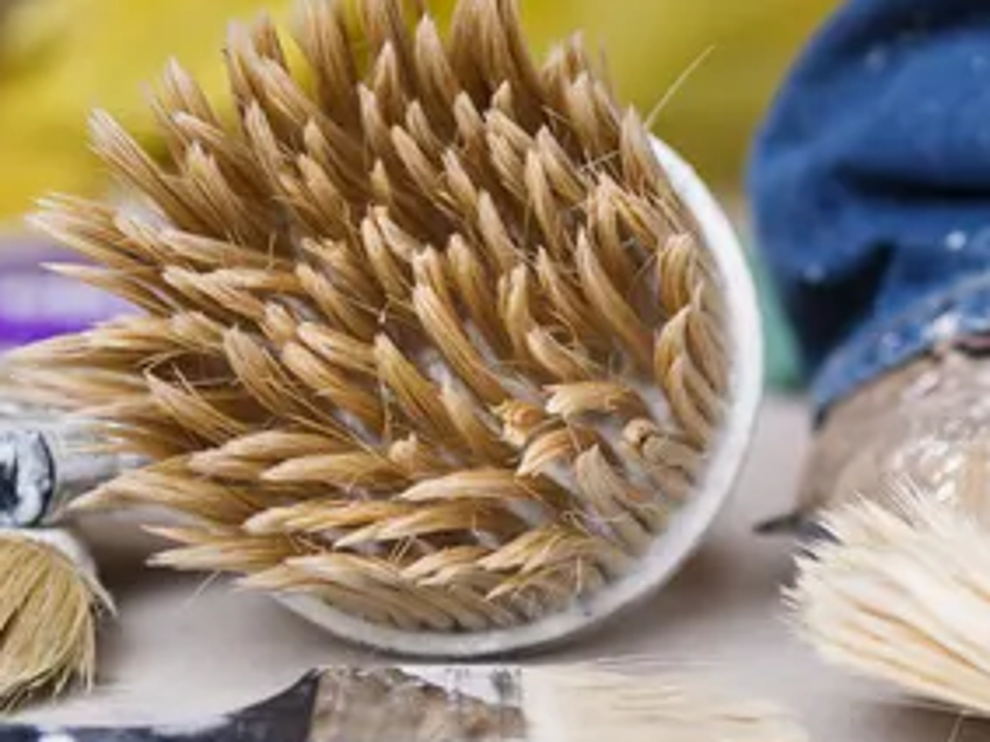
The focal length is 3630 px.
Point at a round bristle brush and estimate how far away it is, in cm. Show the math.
Location: (411, 327)
Edge pixels: (96, 145), (718, 502)
Apparent size = sqrt((718 - 96)^2 + (502 - 145)^2) = 717 px
Actual size ≈ 16.5 cm
Depth = focal length * actual size / apparent size = 3630 * 16.5 / 717 = 83.5 cm
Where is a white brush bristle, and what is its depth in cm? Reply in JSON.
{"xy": [939, 614], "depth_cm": 76.7}
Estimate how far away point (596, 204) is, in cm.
83.2
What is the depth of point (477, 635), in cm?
86.3
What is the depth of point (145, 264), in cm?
83.3
